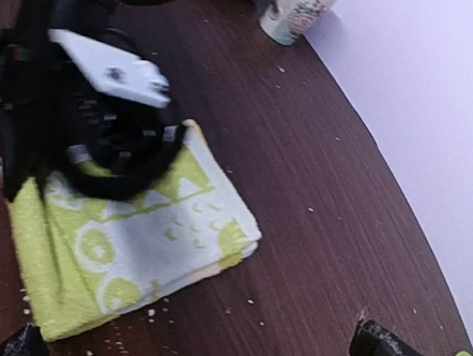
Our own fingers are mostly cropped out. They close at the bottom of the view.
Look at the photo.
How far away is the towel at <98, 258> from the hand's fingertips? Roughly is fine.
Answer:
0.14 m.
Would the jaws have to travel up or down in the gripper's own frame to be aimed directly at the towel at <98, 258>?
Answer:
Down.
